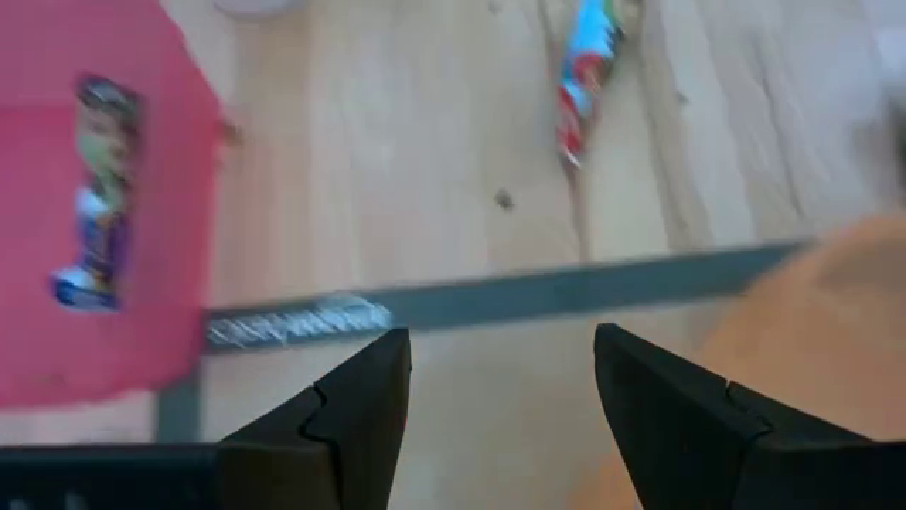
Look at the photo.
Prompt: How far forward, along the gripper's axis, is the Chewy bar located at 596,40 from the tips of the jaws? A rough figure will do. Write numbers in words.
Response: sixteen centimetres

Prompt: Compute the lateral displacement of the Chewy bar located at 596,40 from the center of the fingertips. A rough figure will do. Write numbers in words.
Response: six centimetres to the right

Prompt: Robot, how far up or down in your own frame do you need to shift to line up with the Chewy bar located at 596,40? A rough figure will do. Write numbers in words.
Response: eight centimetres up

